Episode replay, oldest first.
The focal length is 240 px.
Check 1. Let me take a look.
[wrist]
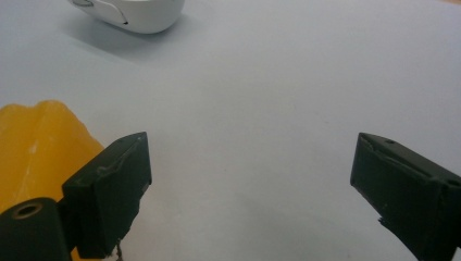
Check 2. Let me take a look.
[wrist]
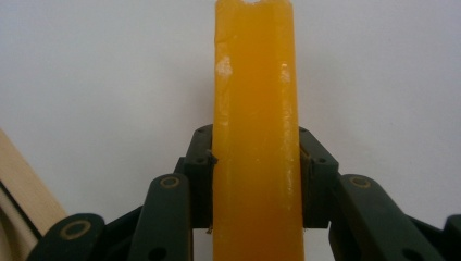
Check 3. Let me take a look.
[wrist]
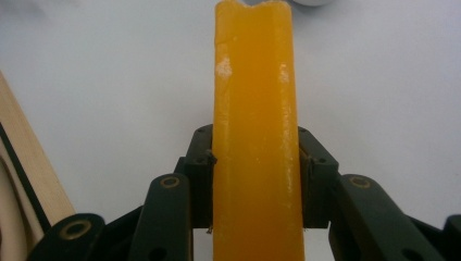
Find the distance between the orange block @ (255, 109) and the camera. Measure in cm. Roughly 8.3 centimeters.
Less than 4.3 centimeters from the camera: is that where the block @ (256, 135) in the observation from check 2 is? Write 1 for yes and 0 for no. 0
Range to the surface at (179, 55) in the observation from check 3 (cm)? Roughly 22.6 centimeters.
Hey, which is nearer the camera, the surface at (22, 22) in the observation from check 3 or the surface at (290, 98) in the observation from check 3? The surface at (290, 98) in the observation from check 3.
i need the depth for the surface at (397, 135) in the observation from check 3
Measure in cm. Roughly 19.8 centimeters.
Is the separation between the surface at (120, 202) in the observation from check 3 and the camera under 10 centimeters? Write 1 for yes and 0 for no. 0
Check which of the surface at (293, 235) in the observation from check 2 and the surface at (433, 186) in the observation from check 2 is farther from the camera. The surface at (433, 186) in the observation from check 2.
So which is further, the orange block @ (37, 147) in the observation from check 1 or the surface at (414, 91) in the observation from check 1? The surface at (414, 91) in the observation from check 1.
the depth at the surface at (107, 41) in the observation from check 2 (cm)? Roughly 16.3 centimeters.
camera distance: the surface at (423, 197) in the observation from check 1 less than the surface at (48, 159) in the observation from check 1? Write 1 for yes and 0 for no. 1
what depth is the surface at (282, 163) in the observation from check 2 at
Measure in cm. Roughly 7.8 centimeters.
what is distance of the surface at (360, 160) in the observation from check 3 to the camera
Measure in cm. Roughly 19.3 centimeters.
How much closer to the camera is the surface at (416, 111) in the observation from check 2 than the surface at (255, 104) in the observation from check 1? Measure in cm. 5.3 centimeters.
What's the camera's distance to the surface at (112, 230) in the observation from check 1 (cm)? Roughly 6.6 centimeters.
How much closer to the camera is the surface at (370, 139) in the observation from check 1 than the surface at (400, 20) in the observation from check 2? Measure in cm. 7.4 centimeters.
